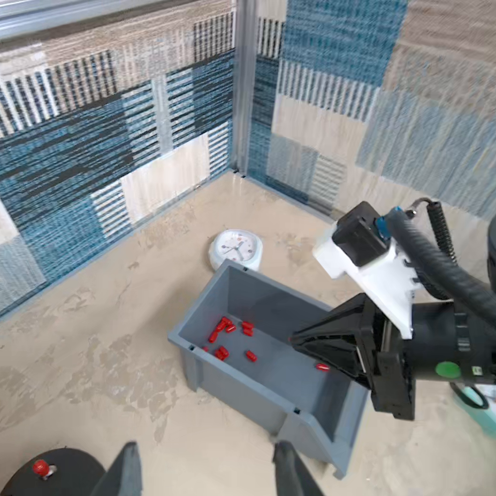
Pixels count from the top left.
Operator: For alignment with the grey bin at <283, 409>, is a rightward move of the end effector required? True or false?
Robot: true
Operator: Along the line the hand is pointing, how far ahead of the fingertips does the grey bin at <283, 409> lie, in centimeters?
Robot: approx. 18.7 cm
